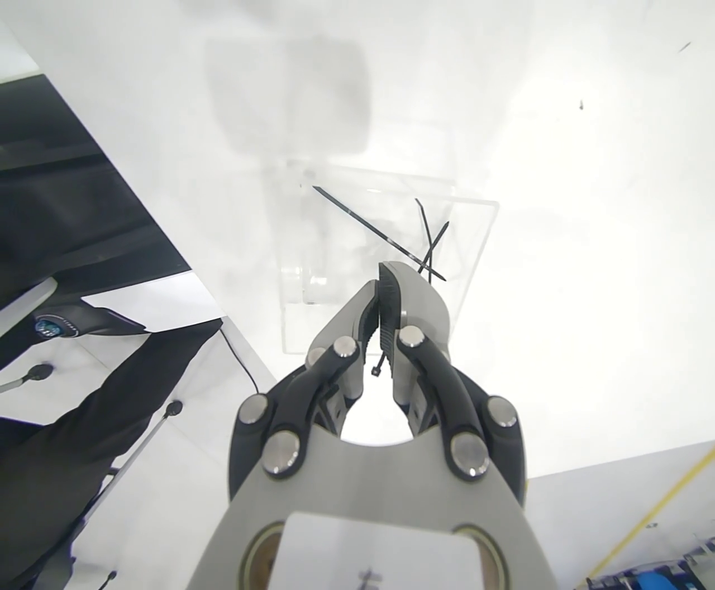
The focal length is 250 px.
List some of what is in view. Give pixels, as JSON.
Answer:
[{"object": "clear plastic box", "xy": [475, 241]}, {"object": "thin black zip tie", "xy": [379, 369]}]

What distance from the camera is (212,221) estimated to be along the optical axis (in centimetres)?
13.9

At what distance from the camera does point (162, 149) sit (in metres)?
0.120

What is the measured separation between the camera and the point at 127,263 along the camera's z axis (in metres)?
0.467

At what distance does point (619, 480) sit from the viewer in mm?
2056

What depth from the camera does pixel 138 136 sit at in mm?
116

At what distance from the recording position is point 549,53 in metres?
0.112

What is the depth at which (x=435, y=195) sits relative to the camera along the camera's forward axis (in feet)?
0.461

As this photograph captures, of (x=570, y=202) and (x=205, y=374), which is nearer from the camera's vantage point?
(x=570, y=202)

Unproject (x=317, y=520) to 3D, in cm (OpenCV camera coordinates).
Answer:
(-1.2, 4.8, 4.9)

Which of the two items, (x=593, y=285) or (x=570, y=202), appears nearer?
(x=570, y=202)

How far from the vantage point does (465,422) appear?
0.201 ft

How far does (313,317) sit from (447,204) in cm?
11.8

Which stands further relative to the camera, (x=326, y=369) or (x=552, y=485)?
(x=552, y=485)

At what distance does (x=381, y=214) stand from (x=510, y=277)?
0.333 ft

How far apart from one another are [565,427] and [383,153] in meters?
0.348

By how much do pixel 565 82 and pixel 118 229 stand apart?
2.100ft

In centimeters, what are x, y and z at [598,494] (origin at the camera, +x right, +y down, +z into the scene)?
(189.8, 189.2, 215.1)
